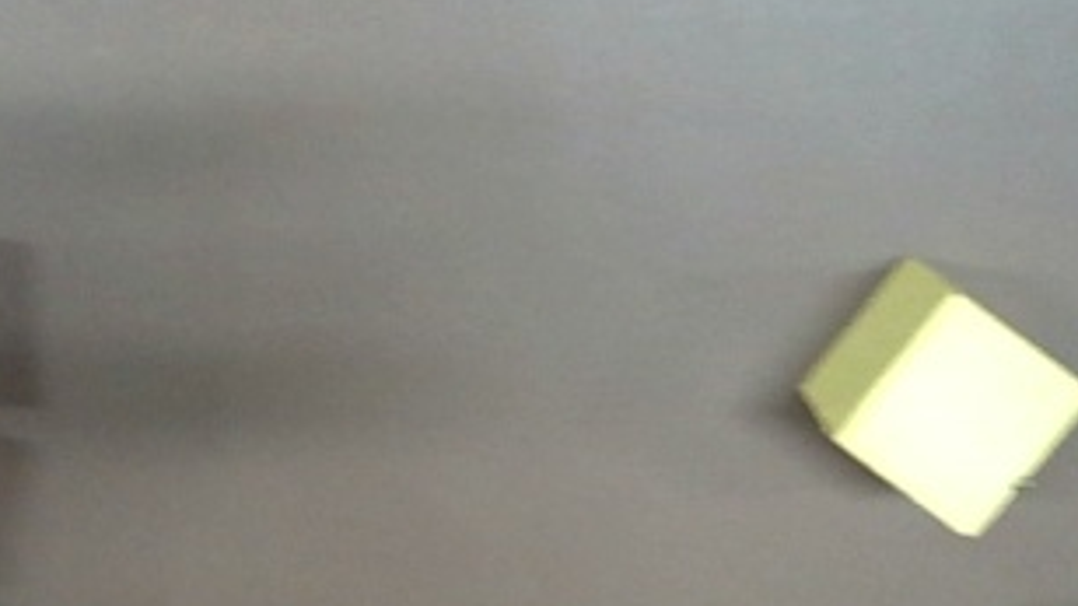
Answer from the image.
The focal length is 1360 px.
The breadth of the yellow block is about eight centimetres.
